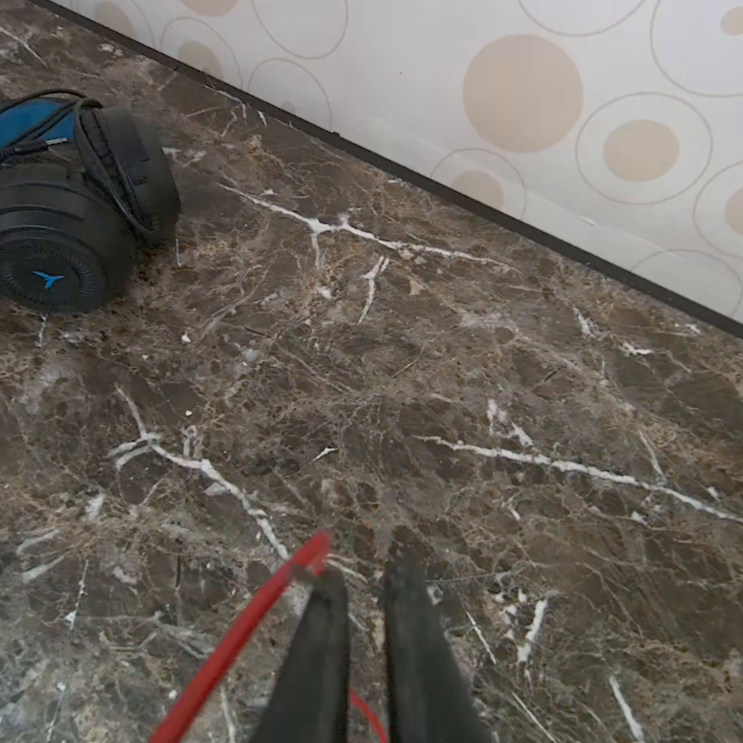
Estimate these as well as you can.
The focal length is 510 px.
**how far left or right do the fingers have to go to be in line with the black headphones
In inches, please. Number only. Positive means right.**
-8.2

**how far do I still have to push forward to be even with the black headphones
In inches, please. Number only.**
9.7

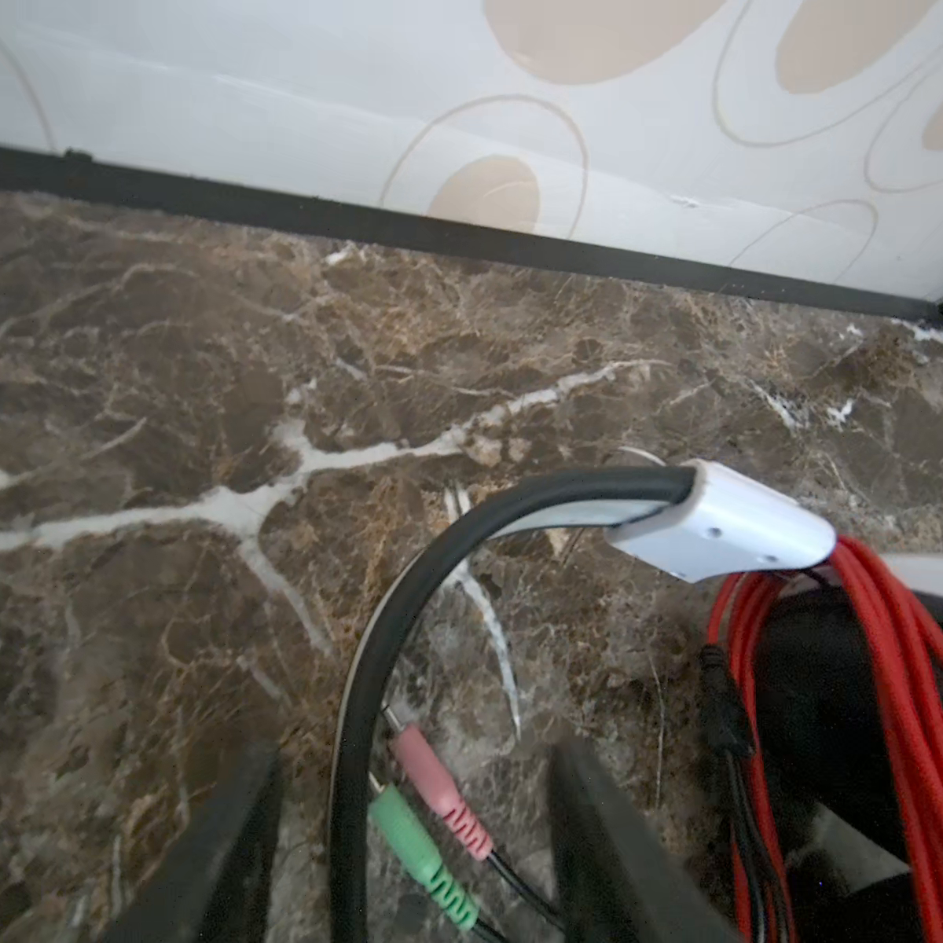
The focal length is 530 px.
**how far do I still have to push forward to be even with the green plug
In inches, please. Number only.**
0.7

